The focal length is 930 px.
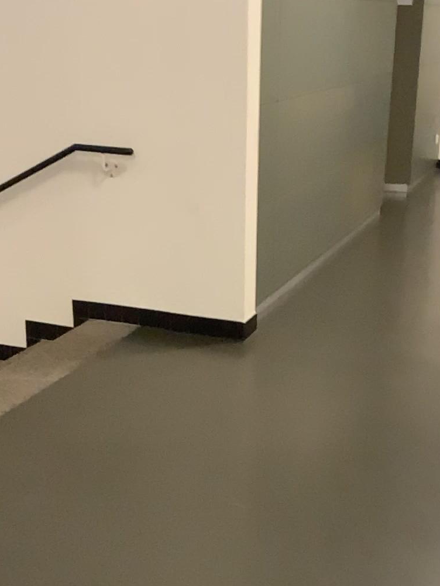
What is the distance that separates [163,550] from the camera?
2.72 metres

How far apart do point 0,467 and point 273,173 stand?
2.28 meters

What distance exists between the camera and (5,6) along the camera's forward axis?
15.2 ft

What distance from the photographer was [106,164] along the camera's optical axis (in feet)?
15.3

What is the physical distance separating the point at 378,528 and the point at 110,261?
7.83 feet

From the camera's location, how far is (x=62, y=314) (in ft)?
16.4

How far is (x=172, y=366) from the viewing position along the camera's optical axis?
4.21 metres

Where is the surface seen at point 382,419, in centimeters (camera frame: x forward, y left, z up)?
(363, -64, -50)

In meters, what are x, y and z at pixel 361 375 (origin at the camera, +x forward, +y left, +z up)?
(4.08, -0.62, -0.36)

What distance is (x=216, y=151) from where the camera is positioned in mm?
4387

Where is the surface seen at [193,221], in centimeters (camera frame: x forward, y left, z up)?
(455, 12, 34)

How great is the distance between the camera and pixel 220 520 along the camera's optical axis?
2.89 metres

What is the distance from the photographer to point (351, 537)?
2792mm

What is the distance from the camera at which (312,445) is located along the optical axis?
3.41 metres
